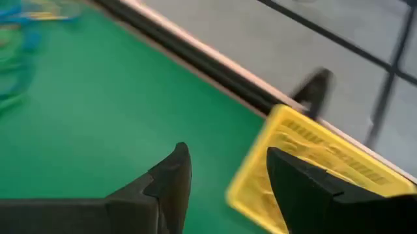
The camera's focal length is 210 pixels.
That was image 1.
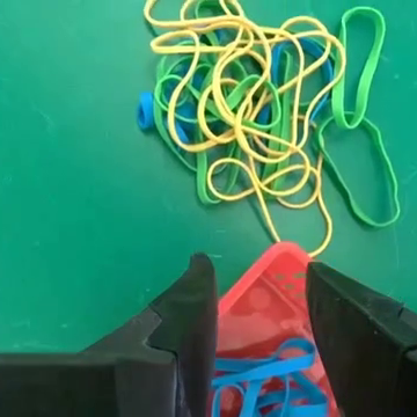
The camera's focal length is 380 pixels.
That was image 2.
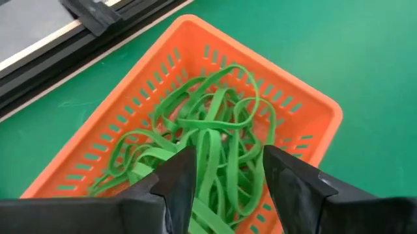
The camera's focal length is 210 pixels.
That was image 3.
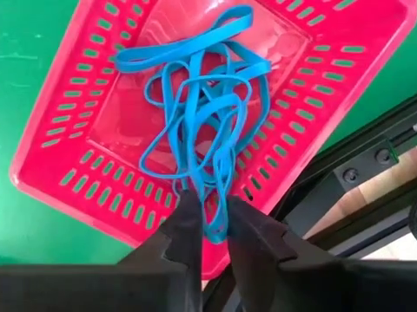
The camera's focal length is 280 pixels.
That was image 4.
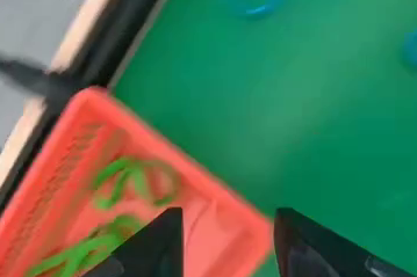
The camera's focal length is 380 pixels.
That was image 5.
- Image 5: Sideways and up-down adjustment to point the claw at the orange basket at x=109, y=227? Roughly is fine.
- Just 6 cm left and 6 cm down.
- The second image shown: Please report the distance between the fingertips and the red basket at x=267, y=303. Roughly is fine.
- Distance is 10 cm.
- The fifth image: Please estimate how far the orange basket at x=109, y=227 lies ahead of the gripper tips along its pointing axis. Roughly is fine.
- The orange basket at x=109, y=227: 11 cm.
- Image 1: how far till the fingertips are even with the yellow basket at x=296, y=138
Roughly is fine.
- 12 cm ahead.
